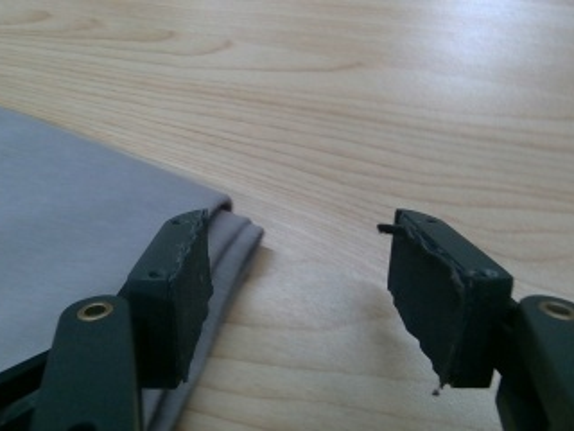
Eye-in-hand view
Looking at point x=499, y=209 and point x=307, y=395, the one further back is point x=499, y=209.
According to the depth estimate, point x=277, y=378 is 12.0 centimeters from the camera.
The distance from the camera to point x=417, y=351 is 12.0 centimeters.
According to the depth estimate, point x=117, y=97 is 18.2 centimeters from the camera.
